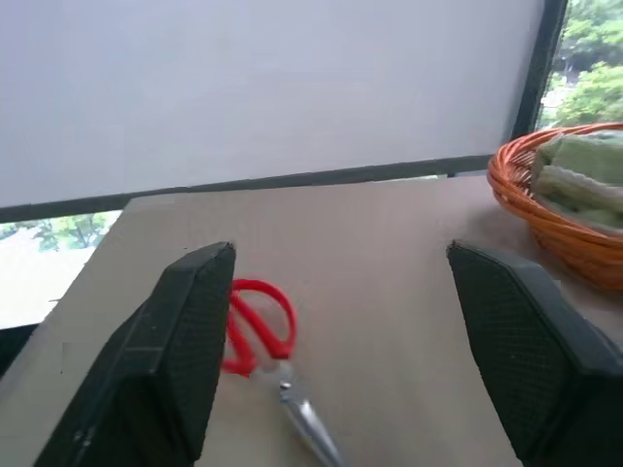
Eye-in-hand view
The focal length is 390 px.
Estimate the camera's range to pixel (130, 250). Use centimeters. 36.1 centimeters
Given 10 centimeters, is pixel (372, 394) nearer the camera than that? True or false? False
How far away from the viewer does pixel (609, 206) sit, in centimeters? 29.3 centimeters
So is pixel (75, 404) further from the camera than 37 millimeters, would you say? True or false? True
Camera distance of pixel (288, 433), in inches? 7.7 inches
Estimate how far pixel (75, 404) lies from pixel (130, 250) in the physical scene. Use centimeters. 33.4 centimeters
